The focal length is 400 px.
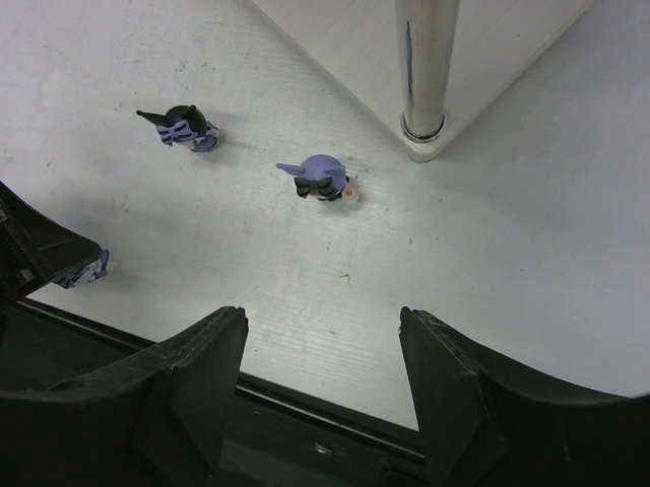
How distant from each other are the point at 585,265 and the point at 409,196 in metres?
0.14

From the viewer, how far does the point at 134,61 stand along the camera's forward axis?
1.335 ft

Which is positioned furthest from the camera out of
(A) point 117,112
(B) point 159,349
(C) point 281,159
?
(A) point 117,112

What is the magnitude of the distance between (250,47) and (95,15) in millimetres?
189

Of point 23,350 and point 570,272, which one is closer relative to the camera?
point 570,272

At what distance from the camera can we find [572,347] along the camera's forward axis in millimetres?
295

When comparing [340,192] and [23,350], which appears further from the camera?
[23,350]

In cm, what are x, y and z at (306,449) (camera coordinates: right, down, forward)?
(-1.4, 17.7, 33.8)

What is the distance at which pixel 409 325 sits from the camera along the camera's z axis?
0.14 meters

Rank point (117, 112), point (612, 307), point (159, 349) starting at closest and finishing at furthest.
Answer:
point (159, 349), point (612, 307), point (117, 112)

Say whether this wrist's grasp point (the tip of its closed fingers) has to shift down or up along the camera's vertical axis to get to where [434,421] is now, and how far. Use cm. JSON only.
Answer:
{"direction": "down", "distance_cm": 2.9}

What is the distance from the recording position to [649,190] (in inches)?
11.44

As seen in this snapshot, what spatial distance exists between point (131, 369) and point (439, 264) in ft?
0.90

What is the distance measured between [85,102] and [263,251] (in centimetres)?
25.8

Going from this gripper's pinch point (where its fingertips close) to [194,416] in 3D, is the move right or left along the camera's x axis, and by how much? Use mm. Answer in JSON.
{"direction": "left", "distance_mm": 27}

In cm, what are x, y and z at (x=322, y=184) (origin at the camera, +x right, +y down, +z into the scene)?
(0.0, -4.2, 29.0)

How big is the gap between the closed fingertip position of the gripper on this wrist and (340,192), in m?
0.18

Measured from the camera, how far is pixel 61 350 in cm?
40.3

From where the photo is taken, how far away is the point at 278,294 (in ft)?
1.16

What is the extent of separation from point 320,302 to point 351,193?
0.318 ft

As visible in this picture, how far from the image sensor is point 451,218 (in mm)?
322

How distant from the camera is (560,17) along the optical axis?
0.25 meters

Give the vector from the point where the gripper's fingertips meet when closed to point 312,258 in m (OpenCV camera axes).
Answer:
(-0.006, -0.005, 0.198)

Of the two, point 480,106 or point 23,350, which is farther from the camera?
point 23,350

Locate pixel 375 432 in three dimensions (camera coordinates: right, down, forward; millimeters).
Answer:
(43, 157, 326)

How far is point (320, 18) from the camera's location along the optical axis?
0.29 meters

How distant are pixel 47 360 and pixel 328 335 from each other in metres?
0.30
